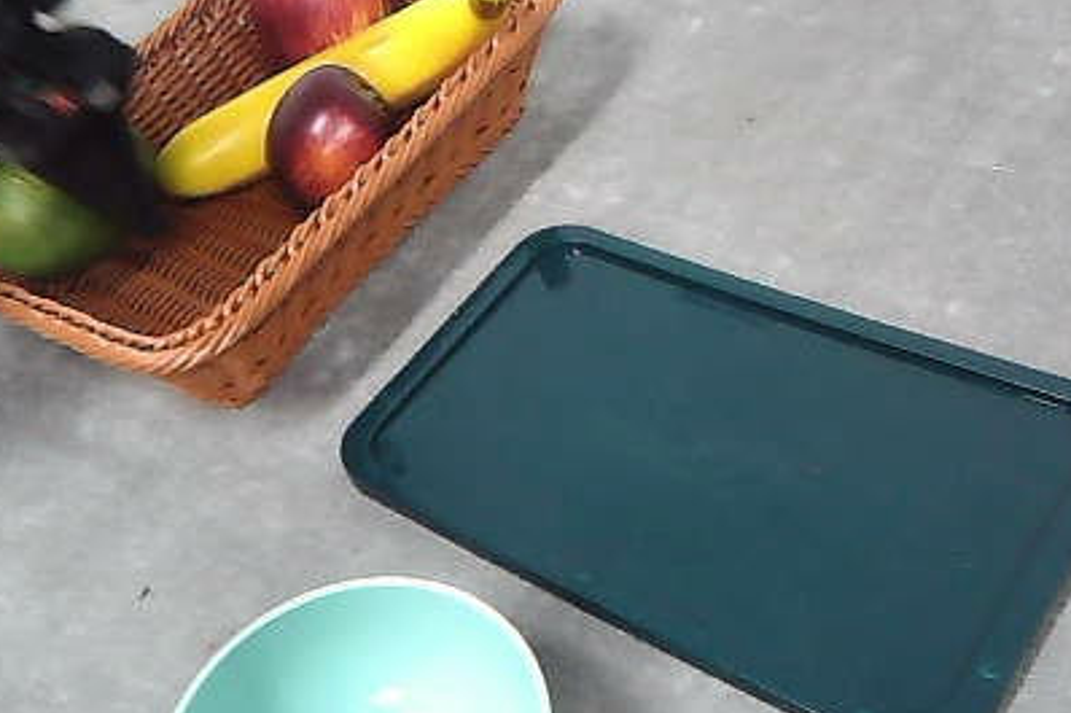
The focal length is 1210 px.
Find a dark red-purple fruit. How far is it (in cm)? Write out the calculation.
Location: (332, 127)
Edges: (280, 174), (367, 86)
Size in pixels = √((367 - 280)² + (174 - 86)²) = 124 px
Physical size ≈ 5.5 cm
Depth = focal length · physical size / size in pixels = 1210 · 5.5 / 124 = 53.7 cm
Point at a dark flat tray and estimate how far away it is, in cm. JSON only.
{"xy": [744, 477], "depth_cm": 44.6}
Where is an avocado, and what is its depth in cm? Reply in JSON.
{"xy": [36, 219], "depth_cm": 53.3}
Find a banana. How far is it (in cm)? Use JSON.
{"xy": [426, 44], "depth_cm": 56.4}
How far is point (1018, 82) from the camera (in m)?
0.553
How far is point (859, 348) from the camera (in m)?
0.474
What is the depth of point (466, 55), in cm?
56.9
